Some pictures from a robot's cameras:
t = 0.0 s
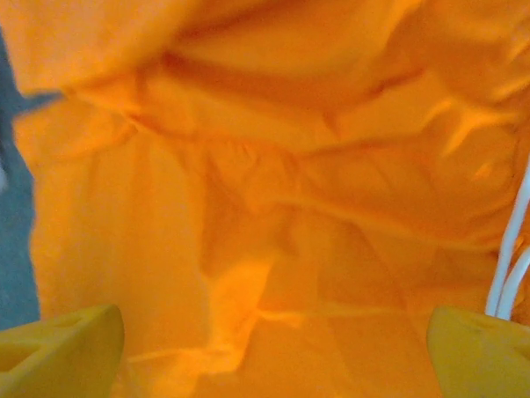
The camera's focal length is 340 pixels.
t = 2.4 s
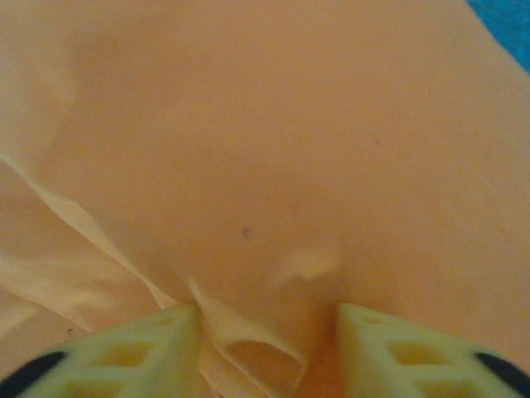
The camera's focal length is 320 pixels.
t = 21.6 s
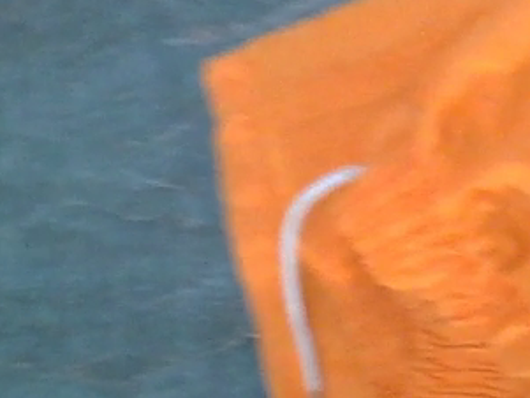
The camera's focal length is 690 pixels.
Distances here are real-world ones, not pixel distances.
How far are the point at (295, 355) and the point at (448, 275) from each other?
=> 0.098 m
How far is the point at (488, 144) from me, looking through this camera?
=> 0.246 m
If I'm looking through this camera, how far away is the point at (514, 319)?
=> 0.241 m
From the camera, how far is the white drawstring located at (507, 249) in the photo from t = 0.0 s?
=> 0.154 m
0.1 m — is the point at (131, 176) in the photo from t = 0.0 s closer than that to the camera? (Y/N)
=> N
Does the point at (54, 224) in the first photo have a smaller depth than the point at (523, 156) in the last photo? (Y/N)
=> N
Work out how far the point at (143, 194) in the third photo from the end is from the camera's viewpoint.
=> 0.274 m
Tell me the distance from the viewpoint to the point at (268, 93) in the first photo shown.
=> 0.208 m
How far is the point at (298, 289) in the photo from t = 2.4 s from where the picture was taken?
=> 0.104 m
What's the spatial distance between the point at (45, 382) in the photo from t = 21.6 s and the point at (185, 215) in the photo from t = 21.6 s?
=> 0.146 m
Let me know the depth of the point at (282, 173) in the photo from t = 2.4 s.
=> 0.114 m
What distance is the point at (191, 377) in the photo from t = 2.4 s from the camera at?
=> 0.085 m
